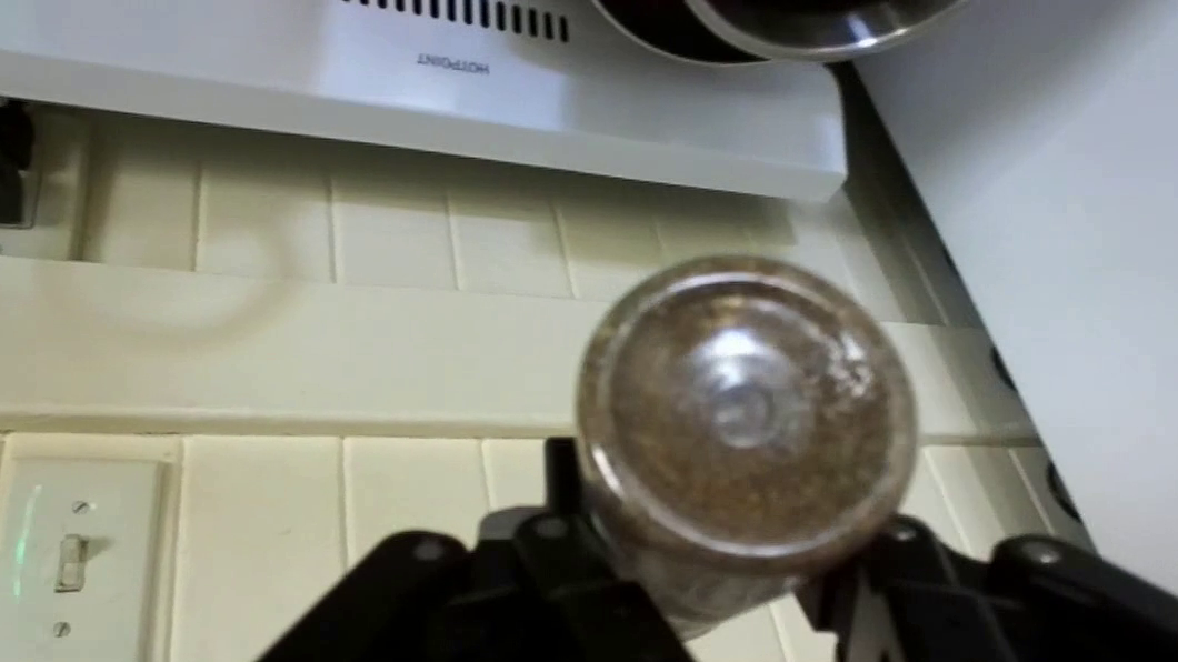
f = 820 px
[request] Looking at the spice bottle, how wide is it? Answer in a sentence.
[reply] It's about 0.050 meters across.
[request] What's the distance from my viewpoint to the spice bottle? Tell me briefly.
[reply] Approximately 0.115 meters.
